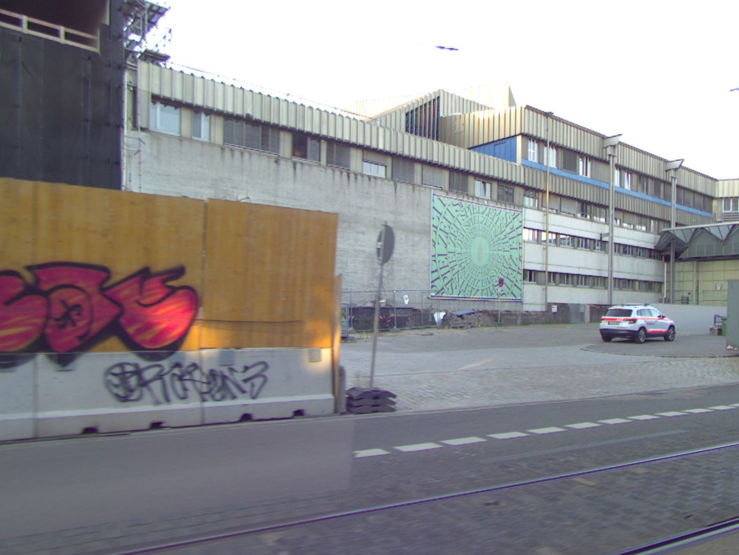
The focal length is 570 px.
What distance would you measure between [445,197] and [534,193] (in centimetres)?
1043

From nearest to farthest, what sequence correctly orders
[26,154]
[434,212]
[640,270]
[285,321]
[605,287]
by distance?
[285,321], [26,154], [434,212], [605,287], [640,270]

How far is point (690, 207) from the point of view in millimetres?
62035

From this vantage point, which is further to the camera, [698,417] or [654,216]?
[654,216]

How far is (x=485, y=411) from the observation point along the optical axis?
28.9 feet

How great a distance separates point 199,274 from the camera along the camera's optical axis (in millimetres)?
7924

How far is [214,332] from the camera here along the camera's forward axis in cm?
806

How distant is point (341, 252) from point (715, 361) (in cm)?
1971

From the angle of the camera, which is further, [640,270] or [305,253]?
[640,270]

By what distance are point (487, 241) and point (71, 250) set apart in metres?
35.0

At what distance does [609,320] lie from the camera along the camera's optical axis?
25.1 meters

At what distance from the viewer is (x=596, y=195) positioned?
161 feet

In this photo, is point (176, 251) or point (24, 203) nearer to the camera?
point (24, 203)

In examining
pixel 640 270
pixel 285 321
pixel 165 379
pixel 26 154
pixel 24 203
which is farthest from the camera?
pixel 640 270

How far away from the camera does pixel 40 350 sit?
6.99 metres

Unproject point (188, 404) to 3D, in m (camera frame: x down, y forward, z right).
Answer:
(1.66, 7.73, -2.47)

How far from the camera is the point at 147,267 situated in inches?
297

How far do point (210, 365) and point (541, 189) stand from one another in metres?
40.3

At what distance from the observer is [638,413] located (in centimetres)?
860

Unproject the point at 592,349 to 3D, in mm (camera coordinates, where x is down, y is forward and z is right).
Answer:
(2447, 19915, 7843)

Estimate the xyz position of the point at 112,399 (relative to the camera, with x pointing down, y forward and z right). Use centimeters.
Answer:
(151, 729, -331)

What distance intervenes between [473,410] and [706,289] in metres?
54.3

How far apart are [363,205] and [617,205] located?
95.8ft
